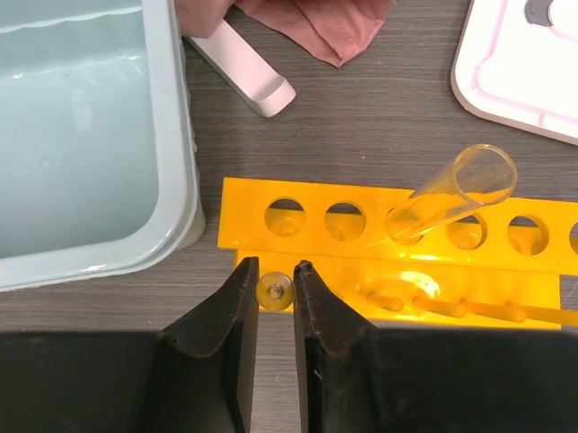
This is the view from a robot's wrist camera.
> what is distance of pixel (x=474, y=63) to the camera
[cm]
30.7
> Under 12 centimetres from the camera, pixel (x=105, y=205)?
no
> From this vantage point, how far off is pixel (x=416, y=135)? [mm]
308
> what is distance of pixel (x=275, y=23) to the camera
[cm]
31.9
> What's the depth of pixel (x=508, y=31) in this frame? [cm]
31.5
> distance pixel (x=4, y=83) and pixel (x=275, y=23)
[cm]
22.7
